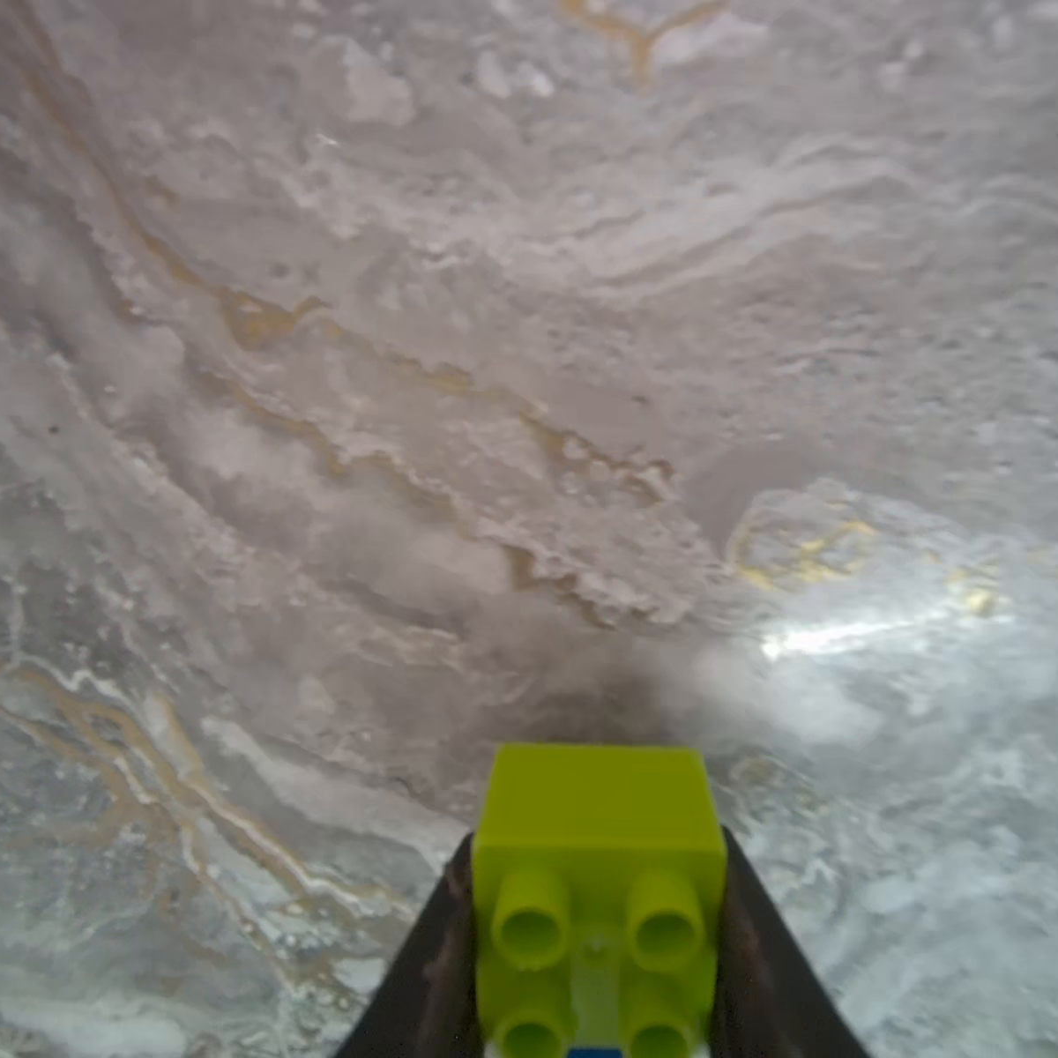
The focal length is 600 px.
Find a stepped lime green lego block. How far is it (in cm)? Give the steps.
Position in the image: (600, 853)
Endpoints: (474, 901), (719, 901)
Size in the image = 719 - 474 = 245 px
True size ≈ 3.2 cm
Depth = focal length · true size / size in the image = 600 · 3.2 / 245 = 7.8 cm
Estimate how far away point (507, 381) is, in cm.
8.8
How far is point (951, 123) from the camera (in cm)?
7.8
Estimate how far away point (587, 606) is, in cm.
9.7
